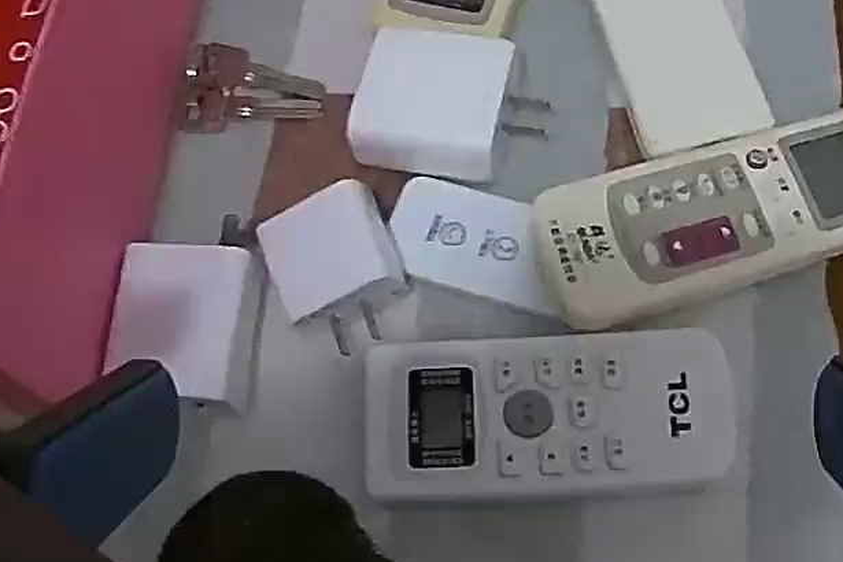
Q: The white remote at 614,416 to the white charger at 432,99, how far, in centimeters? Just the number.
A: 13.1
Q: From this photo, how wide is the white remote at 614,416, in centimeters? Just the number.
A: 5.3
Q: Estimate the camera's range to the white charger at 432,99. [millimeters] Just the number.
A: 370
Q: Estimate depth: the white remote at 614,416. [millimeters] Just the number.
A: 321
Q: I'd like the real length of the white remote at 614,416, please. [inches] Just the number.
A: 4.8
